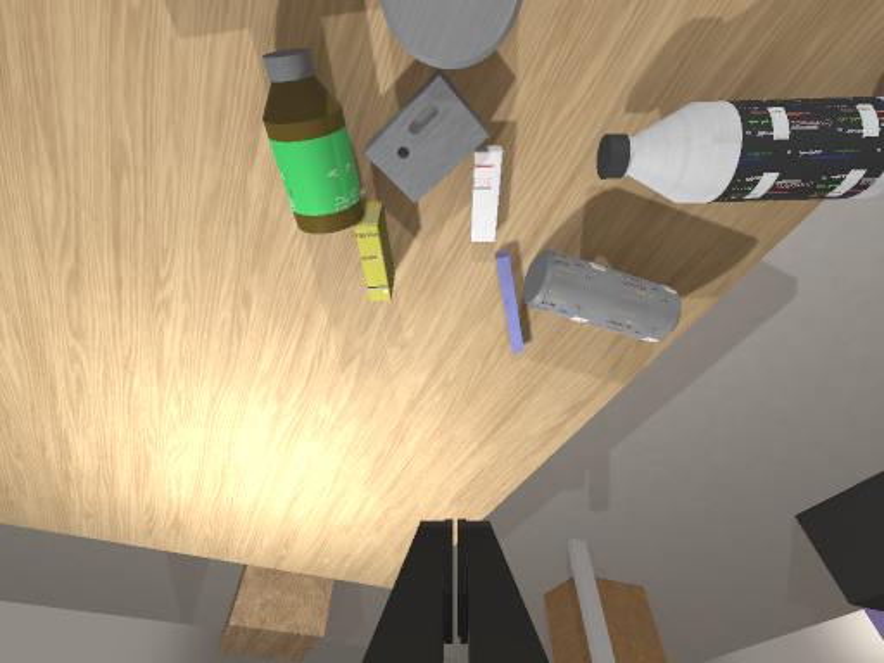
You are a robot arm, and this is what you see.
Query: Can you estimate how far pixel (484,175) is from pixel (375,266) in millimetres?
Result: ~112 millimeters
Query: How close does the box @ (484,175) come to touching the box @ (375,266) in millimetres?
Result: ~72 millimeters
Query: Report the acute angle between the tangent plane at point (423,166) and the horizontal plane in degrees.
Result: ~0 degrees
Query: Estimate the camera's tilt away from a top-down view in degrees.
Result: ~41 degrees
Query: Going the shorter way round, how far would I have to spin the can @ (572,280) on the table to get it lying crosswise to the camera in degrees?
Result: ~19 degrees
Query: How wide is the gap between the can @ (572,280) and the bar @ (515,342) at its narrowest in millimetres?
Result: ~9 millimeters
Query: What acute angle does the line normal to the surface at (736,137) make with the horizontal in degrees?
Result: ~53 degrees
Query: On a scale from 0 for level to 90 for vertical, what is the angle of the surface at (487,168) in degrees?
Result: ~0 degrees
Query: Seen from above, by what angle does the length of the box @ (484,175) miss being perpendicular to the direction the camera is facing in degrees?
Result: ~90 degrees
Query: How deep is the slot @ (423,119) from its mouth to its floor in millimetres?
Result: ~5 millimeters
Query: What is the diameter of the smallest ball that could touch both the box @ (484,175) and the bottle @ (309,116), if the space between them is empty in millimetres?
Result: ~87 millimeters
